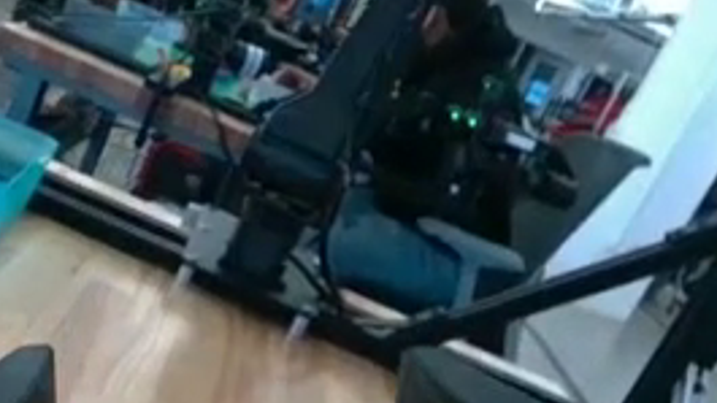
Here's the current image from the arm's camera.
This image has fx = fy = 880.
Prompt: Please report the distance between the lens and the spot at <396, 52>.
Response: 76.9 cm

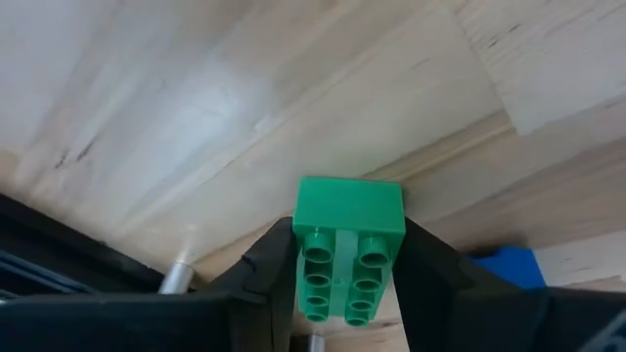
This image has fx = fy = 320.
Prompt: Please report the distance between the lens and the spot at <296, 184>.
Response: 10.5 cm

